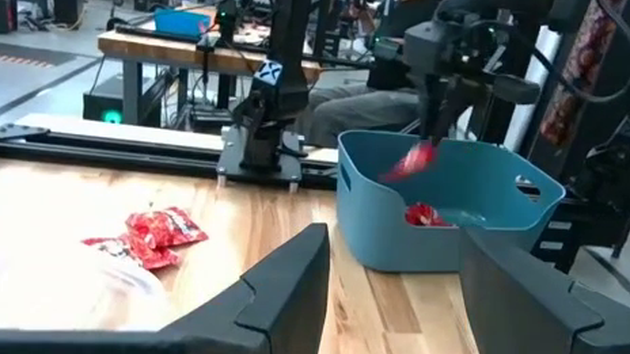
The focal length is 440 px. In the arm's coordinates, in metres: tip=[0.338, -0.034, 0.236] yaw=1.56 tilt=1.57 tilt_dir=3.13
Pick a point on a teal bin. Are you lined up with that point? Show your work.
Teal bin: pixel (383, 216)
Going straight down, the gripper lands: below the picture
Offset right in the picture ≈ 0.041 m
Offset up in the picture ≈ 0.345 m
Picture right, in the arm's axes = (cos(yaw), sin(yaw)) = (cos(1.56), sin(1.56)) = (0.011, 1.000)
Picture up, in the arm's axes = (-sin(yaw), cos(yaw)) = (-1.000, 0.011)
Move = offset right × picture right + offset up × picture up = 0.041 × (0.011, 1.000) + 0.345 × (-1.000, 0.011) = (-0.345, 0.045) m
Target = tip + move = (0.338, -0.034) + (-0.345, 0.045) = (-0.007, 0.011) m
Distance to move = √((-0.345)² + 0.045²) = 0.348 m
Lined up (within 0.02 m)? 0.348 ≥ 0.02, so no
